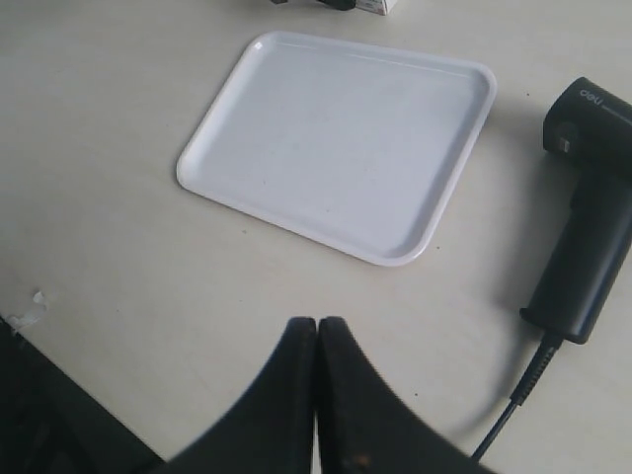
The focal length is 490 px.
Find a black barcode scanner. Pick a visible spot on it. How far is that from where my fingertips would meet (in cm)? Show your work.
Where the fingertips would meet: at (321, 354), depth: about 12.0 cm
Black barcode scanner: at (589, 122), depth: about 30.3 cm
Forward = object depth - fingertip depth = 30.3 - 12.0 = 18.3 cm
Right of the fingertips: about 16.7 cm
Down from the fingertips: about -9.3 cm
Straight-line distance = sqrt(forward^2 + right^2 + down^2) = sqrt(18.3^2 + 16.7^2 + (-9.3)^2) = 26.5 cm
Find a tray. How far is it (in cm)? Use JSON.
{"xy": [339, 142], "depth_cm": 43.8}
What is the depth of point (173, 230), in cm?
46.2
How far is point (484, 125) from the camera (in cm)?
39.8
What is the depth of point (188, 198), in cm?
47.1
